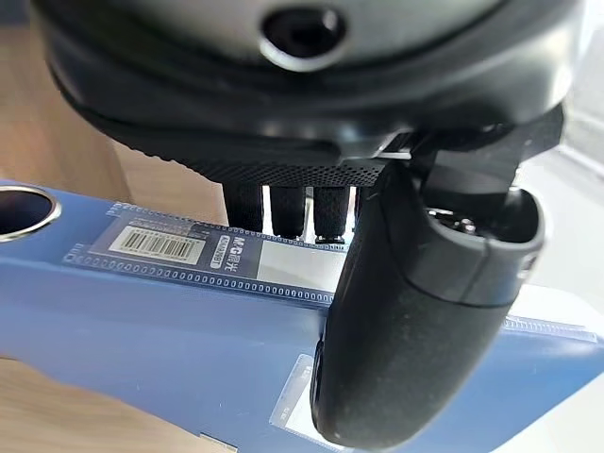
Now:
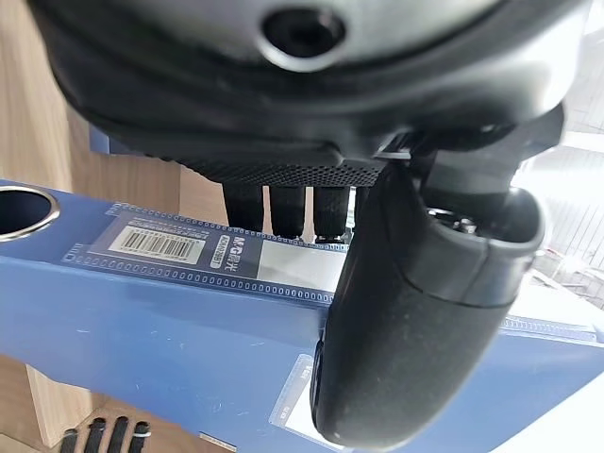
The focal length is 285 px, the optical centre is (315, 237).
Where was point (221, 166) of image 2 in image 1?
on the gripper
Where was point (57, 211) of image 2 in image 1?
moved
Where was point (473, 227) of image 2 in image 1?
on the gripper
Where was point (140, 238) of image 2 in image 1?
moved
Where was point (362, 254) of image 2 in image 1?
on the gripper
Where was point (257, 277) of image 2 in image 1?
moved
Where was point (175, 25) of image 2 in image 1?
on the gripper
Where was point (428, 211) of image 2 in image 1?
on the gripper
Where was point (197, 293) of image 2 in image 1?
moved
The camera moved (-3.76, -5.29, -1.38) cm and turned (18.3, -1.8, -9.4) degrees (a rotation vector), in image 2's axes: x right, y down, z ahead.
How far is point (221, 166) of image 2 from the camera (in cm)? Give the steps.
In image 1: it moves with the camera, so can't triangulate
Depth by eye: about 8.4 cm
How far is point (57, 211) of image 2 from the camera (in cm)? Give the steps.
In image 1: it moved, so can't triangulate
Depth by eye: about 11.6 cm
